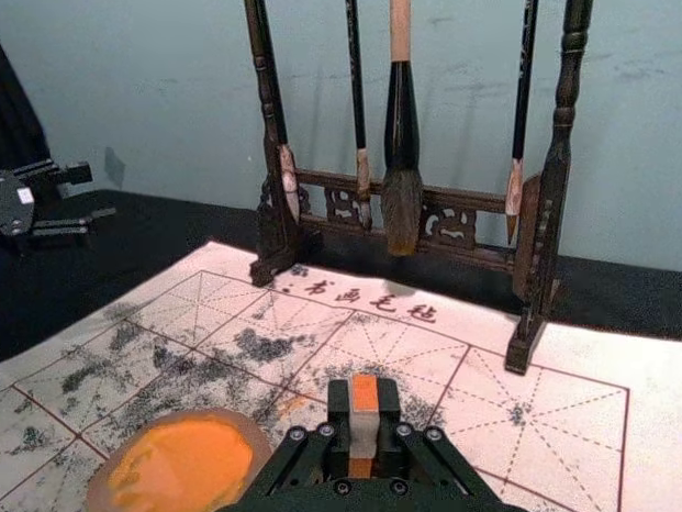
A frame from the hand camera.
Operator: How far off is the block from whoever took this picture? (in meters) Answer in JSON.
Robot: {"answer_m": 0.148}
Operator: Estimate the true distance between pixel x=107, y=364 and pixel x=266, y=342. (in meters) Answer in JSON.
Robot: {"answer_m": 0.132}
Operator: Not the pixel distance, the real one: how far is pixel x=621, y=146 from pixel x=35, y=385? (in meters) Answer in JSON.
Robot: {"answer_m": 0.514}
